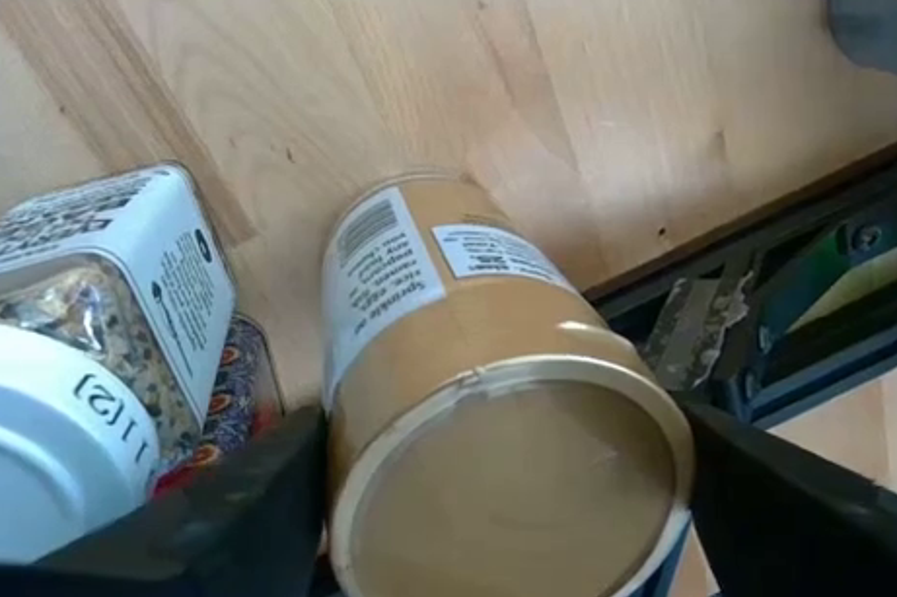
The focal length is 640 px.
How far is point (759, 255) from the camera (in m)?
0.185
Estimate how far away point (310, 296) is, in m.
0.191
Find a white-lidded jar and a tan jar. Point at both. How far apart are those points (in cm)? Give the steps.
White-lidded jar: pixel (30, 403), depth ≈ 7.9 cm
Tan jar: pixel (458, 345), depth ≈ 8.9 cm
Gap across the image ≈ 5.4 cm
Depth gap = 8.9 − 7.9 = 1.0 cm
Distance = √(gap across the image² + depth gap²) = √(5.4² + 1.0²) = 5.5 cm
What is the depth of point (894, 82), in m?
0.195
